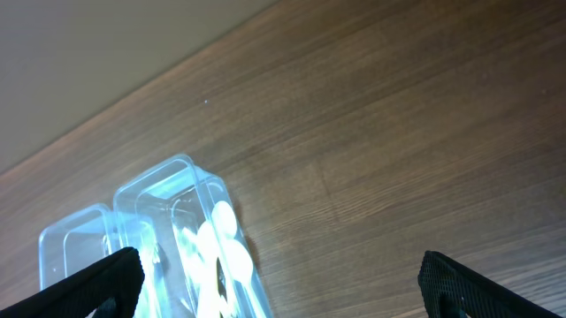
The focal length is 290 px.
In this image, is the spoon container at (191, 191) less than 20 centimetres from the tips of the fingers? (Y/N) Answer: N.
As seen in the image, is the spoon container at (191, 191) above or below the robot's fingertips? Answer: Above.
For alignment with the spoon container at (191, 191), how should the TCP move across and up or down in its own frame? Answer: 14.6 centimetres to the left and 17.0 centimetres down.
